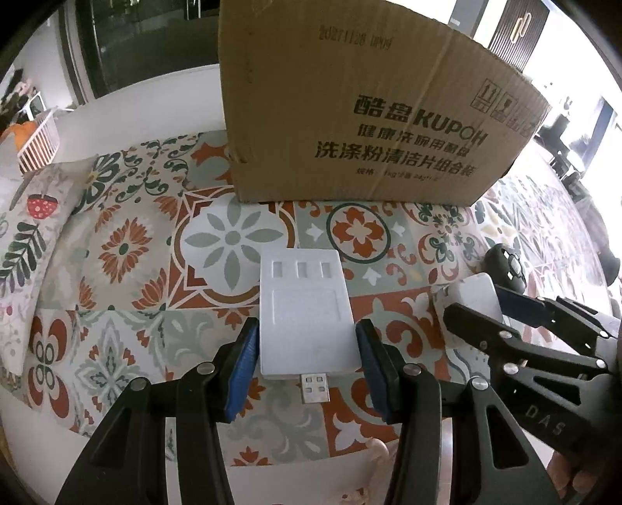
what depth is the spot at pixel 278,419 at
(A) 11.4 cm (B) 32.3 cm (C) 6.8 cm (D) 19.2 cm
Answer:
A
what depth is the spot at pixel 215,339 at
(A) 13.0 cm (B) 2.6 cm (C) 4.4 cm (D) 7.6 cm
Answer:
A
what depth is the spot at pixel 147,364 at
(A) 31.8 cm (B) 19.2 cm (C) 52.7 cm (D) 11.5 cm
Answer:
D
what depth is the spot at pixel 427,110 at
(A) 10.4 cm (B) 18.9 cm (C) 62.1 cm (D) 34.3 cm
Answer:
A
